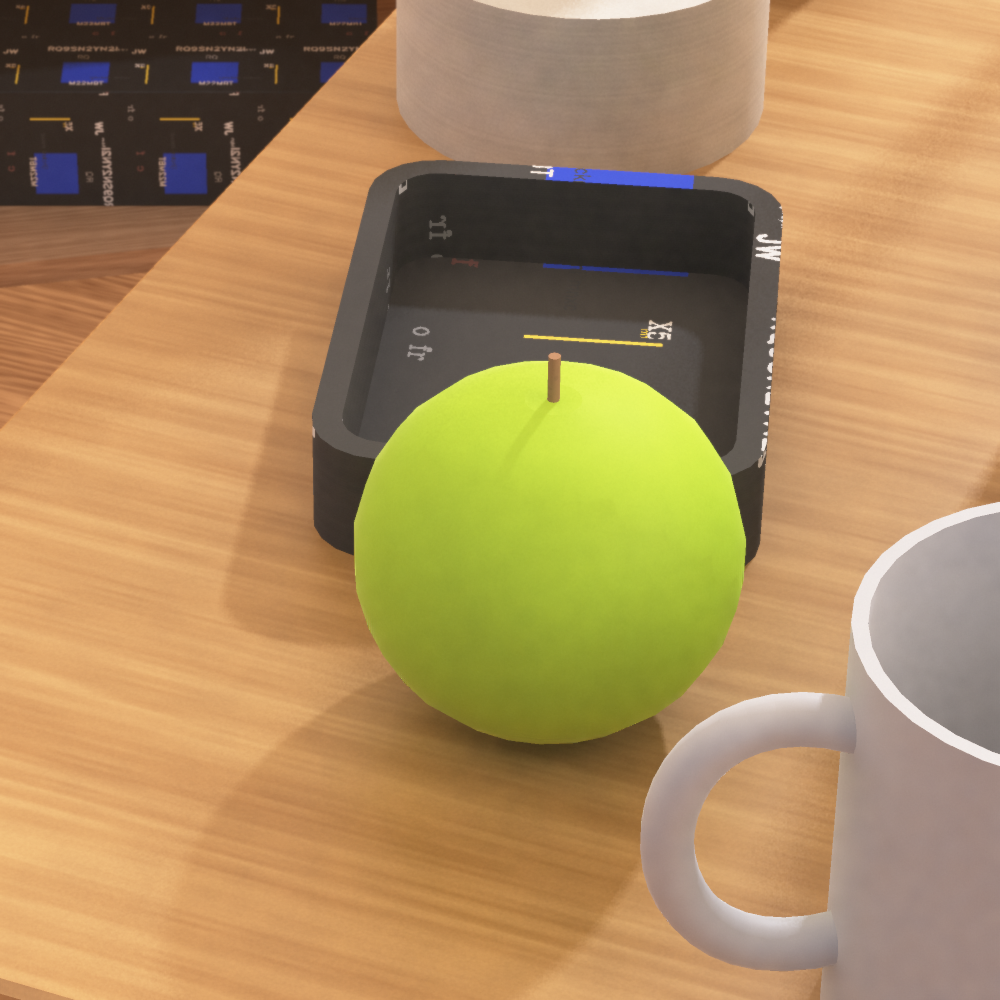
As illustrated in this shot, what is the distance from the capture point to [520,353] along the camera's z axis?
3.003ft

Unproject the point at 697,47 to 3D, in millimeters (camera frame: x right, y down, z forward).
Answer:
(50, -115, 976)

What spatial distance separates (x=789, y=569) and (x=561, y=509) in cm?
11.2

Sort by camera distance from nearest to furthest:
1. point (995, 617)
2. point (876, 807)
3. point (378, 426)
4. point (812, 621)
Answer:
1. point (876, 807)
2. point (995, 617)
3. point (812, 621)
4. point (378, 426)

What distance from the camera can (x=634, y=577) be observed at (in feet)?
2.467

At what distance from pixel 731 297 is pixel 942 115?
0.117 m

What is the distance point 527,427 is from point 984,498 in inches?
6.07

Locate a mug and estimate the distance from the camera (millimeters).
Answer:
[889,788], 671 millimeters

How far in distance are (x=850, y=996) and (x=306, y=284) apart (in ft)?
0.989

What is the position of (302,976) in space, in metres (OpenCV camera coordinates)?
(-0.038, 0.091, 0.734)

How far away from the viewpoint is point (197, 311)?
0.935 metres

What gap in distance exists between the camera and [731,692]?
2.661 ft

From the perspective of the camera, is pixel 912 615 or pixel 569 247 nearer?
pixel 912 615

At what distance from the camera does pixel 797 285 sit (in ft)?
3.115

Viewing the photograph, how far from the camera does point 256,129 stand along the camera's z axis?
230.7cm

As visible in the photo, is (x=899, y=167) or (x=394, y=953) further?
(x=899, y=167)

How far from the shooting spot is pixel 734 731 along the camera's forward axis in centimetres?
67.8

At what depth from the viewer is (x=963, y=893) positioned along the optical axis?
667 mm
